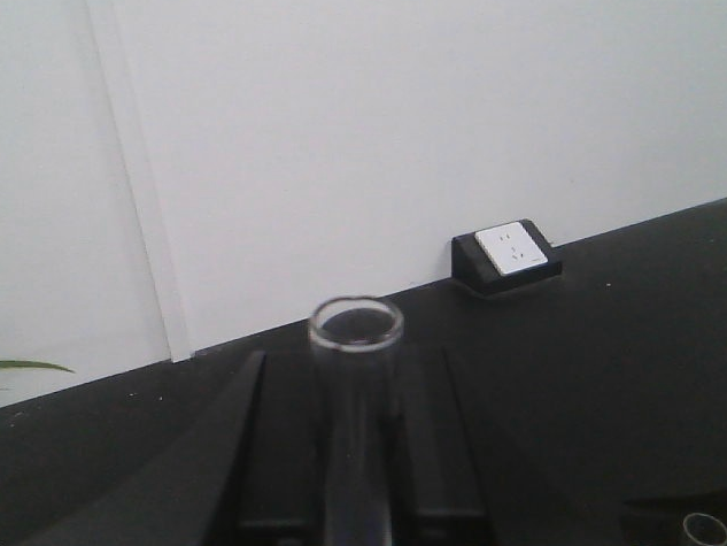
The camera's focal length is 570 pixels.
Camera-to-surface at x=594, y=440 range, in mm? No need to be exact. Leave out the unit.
564
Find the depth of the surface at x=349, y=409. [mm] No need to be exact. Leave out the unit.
96
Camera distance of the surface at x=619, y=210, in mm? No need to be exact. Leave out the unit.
1035
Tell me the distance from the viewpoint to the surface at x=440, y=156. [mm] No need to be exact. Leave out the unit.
830
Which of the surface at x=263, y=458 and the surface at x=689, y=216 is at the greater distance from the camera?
surface at x=689, y=216
